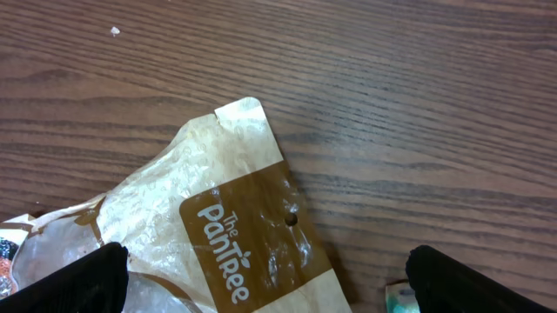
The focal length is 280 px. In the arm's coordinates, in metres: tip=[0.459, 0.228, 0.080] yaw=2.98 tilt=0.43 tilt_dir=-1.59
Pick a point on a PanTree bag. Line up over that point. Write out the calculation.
PanTree bag: pixel (235, 235)
Spot straight below the gripper: (283, 216)
Gap right in the image ≈ -0.026 m
Gap up in the image ≈ -0.009 m
Image right, in the arm's axes = (cos(yaw), sin(yaw)) = (cos(2.98), sin(2.98)) = (-0.987, 0.161)
Image up, in the arm's axes = (-sin(yaw), cos(yaw)) = (-0.161, -0.987)
Move = gap right × image right + gap up × image up = -0.026 × (-0.987, 0.161) + (-0.009) × (-0.161, -0.987) = (0.027, 0.005) m
Goal = tip + move = (0.459, 0.228) + (0.027, 0.005) = (0.486, 0.233) m
Distance to move = √(0.027² + 0.005²) = 0.027 m
Lined up before moving (within 0.02 m)? 0.027 ≥ 0.02, so no
